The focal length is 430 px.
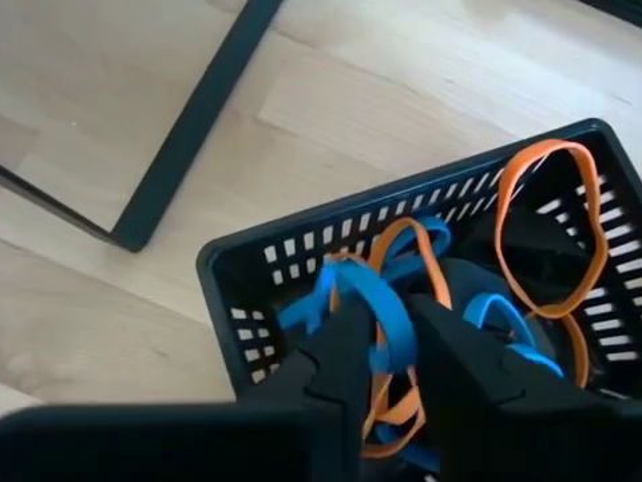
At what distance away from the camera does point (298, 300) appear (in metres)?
0.170

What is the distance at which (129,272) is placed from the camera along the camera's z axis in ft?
0.605

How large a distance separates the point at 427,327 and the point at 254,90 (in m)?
0.159

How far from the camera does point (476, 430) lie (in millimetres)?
66

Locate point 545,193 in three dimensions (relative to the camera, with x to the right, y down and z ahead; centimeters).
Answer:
(9.7, -2.1, 18.1)

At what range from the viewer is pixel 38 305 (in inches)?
7.05

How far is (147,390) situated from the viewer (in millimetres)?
173

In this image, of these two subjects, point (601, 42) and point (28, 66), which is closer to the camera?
point (28, 66)

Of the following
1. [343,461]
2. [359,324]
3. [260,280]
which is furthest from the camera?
[260,280]

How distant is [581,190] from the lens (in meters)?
0.166

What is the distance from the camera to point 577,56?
0.229 m

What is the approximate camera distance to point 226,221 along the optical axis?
0.632 feet

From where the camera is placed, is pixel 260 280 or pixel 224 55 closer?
pixel 260 280

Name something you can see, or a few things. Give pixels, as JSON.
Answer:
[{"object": "blue band", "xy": [389, 313]}]

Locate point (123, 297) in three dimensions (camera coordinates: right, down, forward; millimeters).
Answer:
(-80, 23, 182)

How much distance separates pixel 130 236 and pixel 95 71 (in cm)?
8.2

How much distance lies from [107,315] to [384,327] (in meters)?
0.132

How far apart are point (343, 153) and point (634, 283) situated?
13.3 centimetres
